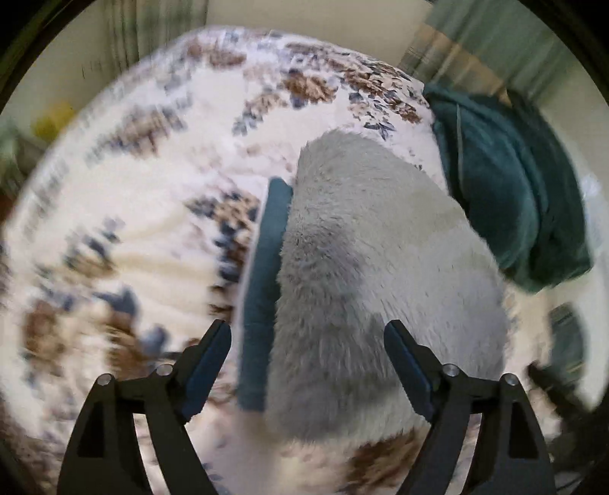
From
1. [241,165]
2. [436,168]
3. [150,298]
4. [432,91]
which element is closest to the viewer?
[150,298]

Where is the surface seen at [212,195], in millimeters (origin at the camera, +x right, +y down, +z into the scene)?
(-132, -86, 299)

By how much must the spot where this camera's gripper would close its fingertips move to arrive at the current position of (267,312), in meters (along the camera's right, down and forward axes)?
(-0.035, 0.016, 0.074)

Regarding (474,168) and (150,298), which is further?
(474,168)

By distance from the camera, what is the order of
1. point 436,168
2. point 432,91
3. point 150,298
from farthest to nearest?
point 432,91 > point 436,168 > point 150,298

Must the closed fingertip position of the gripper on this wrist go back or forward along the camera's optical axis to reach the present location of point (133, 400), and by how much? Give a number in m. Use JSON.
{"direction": "back", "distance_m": 0.080}

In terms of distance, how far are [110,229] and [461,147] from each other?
73.8cm

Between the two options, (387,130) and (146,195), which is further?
(387,130)

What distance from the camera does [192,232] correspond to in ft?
0.905

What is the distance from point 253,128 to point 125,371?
42.9 cm

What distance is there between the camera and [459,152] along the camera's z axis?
1.436ft

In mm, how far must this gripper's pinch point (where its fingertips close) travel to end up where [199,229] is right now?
216

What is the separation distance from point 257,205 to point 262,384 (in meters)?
0.225

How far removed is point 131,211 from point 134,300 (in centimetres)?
13.3

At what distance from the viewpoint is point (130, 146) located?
301 millimetres

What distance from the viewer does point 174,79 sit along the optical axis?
37.0 cm

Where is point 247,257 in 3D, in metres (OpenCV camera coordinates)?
(-0.073, 0.001, 0.281)

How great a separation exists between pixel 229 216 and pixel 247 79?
0.376 metres

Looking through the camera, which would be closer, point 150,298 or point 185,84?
point 150,298

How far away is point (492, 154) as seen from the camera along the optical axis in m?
0.361

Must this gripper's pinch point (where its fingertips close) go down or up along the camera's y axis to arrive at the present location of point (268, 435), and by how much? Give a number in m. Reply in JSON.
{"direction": "down", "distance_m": 0.188}

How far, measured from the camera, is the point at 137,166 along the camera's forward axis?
297 mm

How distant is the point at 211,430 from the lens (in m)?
0.205

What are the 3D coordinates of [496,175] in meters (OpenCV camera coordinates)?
(0.404, -0.171, 0.341)

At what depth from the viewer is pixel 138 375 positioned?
20.1 centimetres

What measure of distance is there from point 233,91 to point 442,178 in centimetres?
53.2

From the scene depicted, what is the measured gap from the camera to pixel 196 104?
1.195 ft
